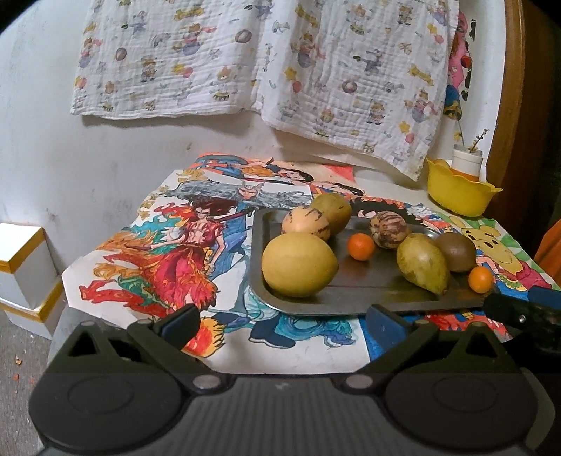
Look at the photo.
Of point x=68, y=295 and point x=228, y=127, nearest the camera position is point x=68, y=295.
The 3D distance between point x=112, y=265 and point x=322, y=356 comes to 19.1 cm.
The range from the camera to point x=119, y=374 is 5.3 cm.
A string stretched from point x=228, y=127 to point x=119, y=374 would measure 59.4 cm.
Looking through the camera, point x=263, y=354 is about 17.0 cm away.
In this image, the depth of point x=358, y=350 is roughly 17.7 cm.
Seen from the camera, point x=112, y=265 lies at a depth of 19.5 cm.
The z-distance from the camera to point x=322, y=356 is 17.2 cm.
